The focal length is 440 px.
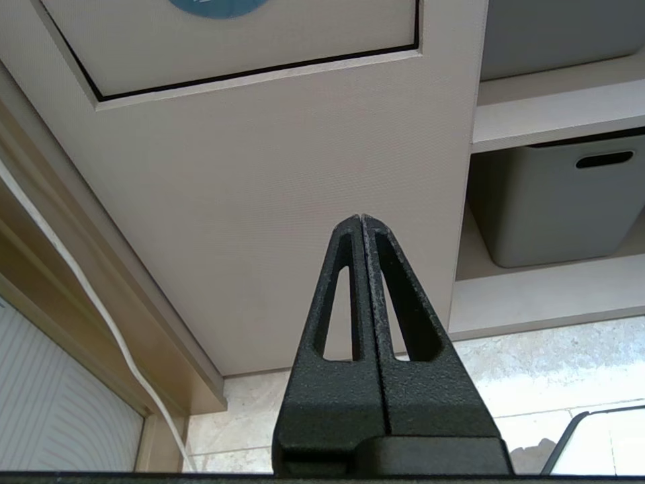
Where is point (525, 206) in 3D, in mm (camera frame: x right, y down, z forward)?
(328, -57, 717)

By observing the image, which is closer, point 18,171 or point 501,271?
point 18,171

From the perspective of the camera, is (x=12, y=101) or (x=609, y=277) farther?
(x=609, y=277)

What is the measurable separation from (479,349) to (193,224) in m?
0.561

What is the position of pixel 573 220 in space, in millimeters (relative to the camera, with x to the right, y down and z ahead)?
(425, -37, 746)

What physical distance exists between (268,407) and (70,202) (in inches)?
20.20

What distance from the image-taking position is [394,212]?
1.762 feet

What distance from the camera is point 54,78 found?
37.7cm

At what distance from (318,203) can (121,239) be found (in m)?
0.235

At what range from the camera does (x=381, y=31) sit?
38.7 cm

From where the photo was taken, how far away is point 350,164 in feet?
1.560

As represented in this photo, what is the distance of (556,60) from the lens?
53.9 cm

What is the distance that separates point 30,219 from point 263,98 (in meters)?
0.249

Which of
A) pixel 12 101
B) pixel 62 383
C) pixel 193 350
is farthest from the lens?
pixel 193 350

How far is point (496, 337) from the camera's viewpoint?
0.810 metres

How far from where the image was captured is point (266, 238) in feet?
1.810

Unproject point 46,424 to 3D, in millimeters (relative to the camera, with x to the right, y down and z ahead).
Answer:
(-298, 196, 471)

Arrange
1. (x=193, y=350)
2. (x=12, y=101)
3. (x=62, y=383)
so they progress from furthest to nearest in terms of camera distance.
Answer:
(x=193, y=350), (x=62, y=383), (x=12, y=101)

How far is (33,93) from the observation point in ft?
1.259

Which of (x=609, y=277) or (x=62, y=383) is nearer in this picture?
(x=62, y=383)

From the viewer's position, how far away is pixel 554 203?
0.711 m

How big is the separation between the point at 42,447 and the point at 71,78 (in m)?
0.376
